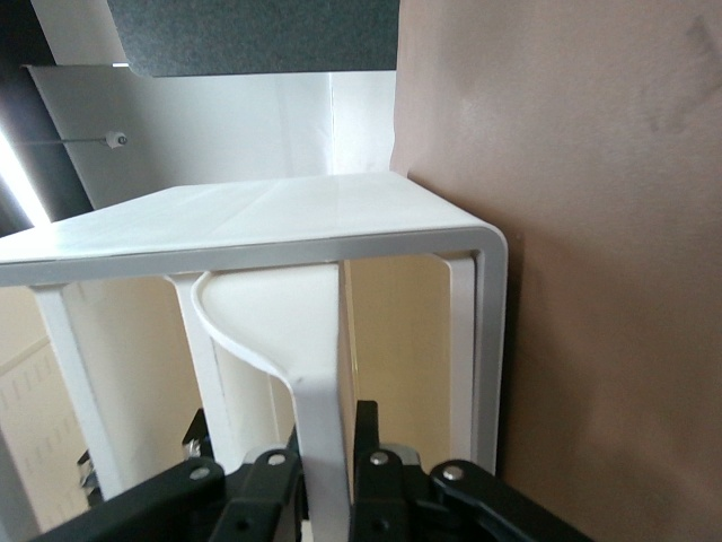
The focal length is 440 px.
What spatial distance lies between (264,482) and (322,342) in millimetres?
45

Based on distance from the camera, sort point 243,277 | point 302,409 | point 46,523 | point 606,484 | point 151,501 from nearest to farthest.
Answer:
1. point 151,501
2. point 302,409
3. point 606,484
4. point 243,277
5. point 46,523

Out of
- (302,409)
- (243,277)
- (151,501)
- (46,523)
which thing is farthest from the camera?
(46,523)

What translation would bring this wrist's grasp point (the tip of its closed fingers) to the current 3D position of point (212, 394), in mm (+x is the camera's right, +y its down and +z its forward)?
(-70, 1, 66)

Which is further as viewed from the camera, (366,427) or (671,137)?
(366,427)

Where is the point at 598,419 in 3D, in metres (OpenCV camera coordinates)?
(0.082, 0.051, 0.153)

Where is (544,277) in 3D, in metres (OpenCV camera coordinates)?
(0.078, 0.001, 0.190)

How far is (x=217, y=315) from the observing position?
16.5 cm

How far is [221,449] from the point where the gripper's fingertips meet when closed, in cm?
10.9

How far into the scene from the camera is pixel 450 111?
326mm

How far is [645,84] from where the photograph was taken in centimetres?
12.2

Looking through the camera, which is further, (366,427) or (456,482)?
(366,427)

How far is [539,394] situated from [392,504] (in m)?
0.129

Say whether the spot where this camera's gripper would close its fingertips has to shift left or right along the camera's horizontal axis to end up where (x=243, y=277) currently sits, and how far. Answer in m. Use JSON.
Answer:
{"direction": "left", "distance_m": 0.046}

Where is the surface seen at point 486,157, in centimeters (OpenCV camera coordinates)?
(7.1, -6.9, 25.3)

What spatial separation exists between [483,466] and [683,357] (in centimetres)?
16.4

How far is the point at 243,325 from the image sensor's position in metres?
0.155

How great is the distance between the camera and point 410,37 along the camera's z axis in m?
0.468

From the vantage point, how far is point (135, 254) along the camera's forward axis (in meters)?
0.199

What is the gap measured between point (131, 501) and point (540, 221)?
177 mm

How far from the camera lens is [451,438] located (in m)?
0.254

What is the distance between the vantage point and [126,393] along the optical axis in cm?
25.2

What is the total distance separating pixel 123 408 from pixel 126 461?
3.1 cm

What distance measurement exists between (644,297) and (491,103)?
15.4 centimetres

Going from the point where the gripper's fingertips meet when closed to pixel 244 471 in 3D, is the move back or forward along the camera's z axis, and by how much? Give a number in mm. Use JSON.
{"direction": "back", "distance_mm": 45}

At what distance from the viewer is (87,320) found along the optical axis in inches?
8.77

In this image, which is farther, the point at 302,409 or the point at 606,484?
the point at 606,484
